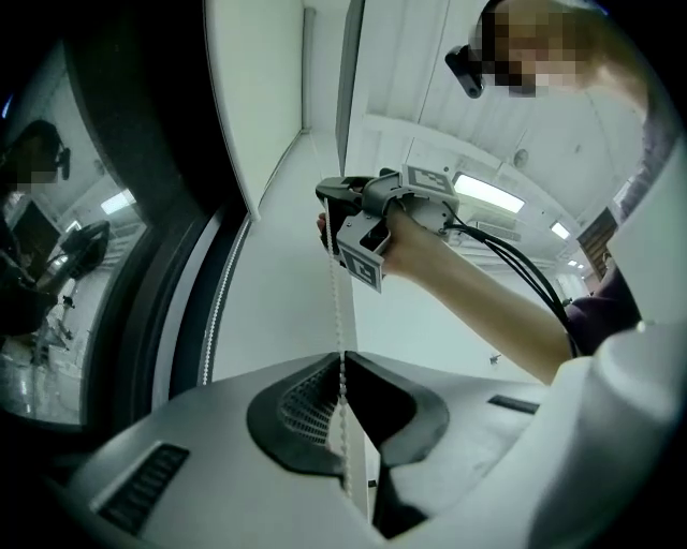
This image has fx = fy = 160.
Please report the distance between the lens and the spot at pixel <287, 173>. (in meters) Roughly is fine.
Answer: 0.50
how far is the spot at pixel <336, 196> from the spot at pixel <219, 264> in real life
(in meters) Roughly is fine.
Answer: 0.24
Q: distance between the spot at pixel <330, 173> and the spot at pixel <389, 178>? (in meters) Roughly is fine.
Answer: 0.44
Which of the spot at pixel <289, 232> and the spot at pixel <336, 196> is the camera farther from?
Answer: spot at pixel <289, 232>
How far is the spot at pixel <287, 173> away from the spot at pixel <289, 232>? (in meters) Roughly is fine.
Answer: 0.31
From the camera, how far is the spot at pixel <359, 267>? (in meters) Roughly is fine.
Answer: 0.16
